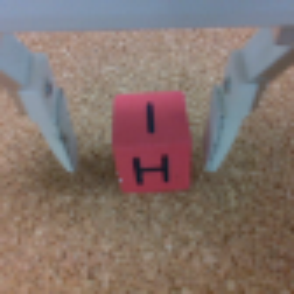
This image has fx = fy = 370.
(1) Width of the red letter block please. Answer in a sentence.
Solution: The breadth of the red letter block is about 33 mm.
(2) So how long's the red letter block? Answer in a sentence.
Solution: Lengthwise, the red letter block comes in at around 47 mm.
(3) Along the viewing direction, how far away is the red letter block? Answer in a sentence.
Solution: In this image, the depth of the red letter block is roughly 157 mm.
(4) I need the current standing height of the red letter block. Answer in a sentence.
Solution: The red letter block rises 39 mm from the table.
